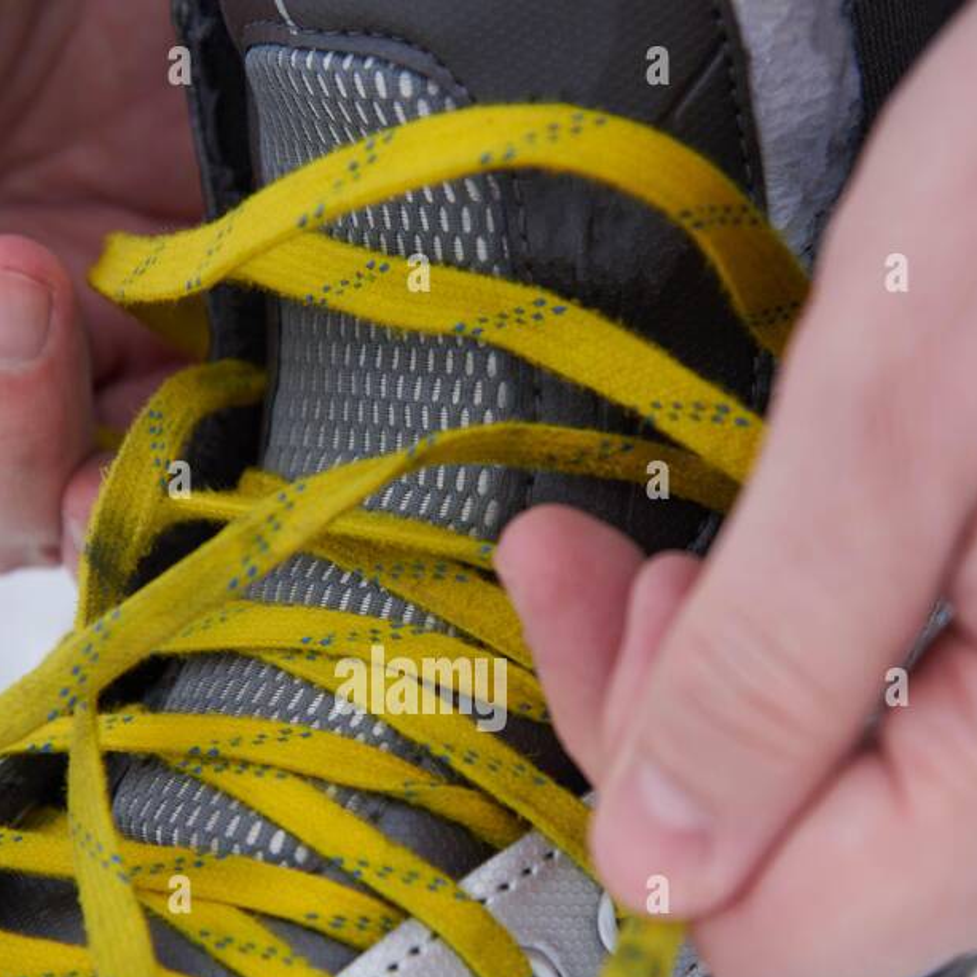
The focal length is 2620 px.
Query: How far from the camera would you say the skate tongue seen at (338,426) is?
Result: Around 48.0 cm.
